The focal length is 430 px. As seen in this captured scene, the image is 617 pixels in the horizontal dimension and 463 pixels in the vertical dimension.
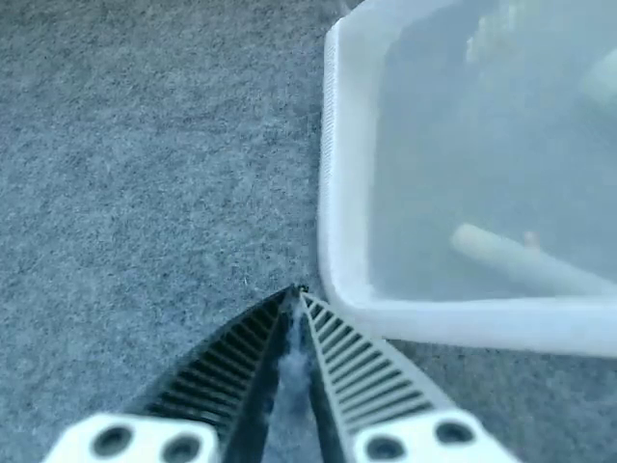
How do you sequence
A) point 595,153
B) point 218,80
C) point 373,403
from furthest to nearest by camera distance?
point 218,80 → point 595,153 → point 373,403

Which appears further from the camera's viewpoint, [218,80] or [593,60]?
[218,80]

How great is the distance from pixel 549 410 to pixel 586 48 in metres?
0.13

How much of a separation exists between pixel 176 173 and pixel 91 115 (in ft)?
0.24

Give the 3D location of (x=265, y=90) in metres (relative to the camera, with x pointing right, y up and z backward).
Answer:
(-0.020, 0.069, -0.213)

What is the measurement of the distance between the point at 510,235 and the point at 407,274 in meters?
0.04

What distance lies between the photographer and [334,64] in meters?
0.19

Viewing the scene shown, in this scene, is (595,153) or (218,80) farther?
(218,80)

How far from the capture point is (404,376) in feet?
0.30

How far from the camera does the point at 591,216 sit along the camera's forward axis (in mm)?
148

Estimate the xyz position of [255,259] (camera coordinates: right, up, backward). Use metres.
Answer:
(-0.021, -0.012, -0.180)

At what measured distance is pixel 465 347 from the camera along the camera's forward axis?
0.15 meters

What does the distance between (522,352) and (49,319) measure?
7.57 inches

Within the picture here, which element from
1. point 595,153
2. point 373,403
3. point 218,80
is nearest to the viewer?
point 373,403

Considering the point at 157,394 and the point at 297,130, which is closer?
the point at 157,394

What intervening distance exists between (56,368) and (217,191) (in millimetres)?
101

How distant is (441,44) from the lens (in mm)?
187

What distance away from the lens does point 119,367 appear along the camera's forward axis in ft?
0.58

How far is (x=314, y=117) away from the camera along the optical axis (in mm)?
200

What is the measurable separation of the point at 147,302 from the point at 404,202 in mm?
115

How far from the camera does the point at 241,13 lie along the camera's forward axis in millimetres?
238

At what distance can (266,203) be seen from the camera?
189mm

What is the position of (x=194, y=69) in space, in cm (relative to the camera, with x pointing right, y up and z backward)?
(-5.9, 8.5, -23.1)
